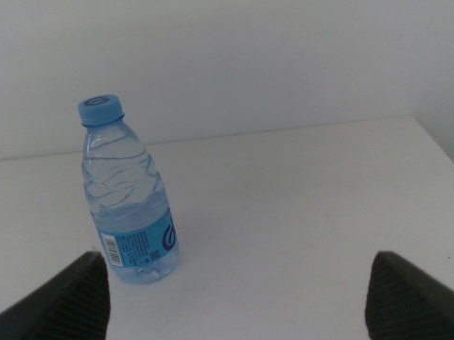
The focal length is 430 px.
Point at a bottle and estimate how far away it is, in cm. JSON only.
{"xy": [126, 204], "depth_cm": 34.3}
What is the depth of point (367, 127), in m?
0.612
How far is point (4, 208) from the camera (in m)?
0.540
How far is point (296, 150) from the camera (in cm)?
57.8
